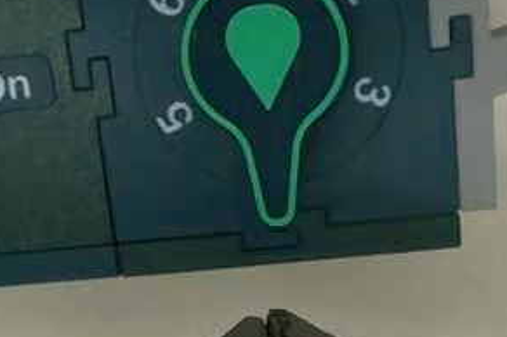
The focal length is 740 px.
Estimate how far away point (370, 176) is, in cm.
20.8
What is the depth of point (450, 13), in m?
0.197
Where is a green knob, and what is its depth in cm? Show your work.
Pixel: (266, 98)
Edges: (181, 60), (324, 113)
Apparent size = sqrt((324 - 181)^2 + (113 - 60)^2) = 153 px
True size: about 3.8 cm
Distance from the camera = focal length * true size / apparent size = 740 * 3.8 / 153 = 18.4 cm
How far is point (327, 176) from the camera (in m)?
0.209
